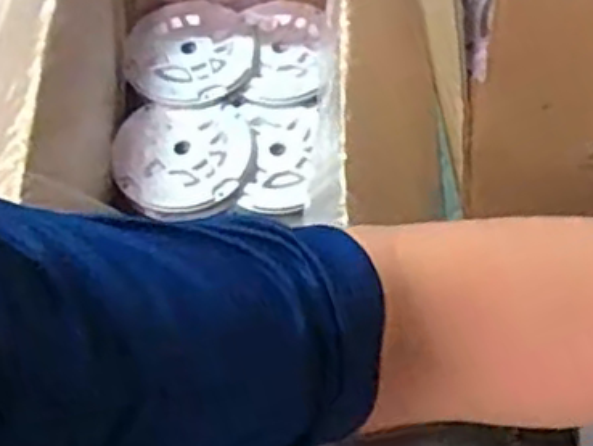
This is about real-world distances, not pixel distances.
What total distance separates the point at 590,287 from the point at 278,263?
0.124m

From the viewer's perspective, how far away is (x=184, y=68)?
0.970m

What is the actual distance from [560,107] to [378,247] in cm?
33.8

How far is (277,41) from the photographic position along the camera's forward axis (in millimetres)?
992

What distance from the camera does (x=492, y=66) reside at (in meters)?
0.637

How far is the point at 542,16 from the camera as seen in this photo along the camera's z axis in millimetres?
577

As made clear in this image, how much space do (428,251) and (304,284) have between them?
0.062 m

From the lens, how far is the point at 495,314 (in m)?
0.366

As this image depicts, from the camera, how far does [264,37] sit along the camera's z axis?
989 mm

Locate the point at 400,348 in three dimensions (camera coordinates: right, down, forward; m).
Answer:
(0.043, 0.050, 0.371)

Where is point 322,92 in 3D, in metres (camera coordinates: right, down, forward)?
(0.028, -0.134, 0.955)

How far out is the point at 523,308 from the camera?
364mm

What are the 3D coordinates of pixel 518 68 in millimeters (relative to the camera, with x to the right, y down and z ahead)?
(153, -106, 627)

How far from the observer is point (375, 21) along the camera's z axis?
0.822m

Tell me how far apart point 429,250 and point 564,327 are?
0.062 metres

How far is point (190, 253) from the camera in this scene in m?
0.326

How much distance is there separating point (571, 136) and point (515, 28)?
0.397 ft
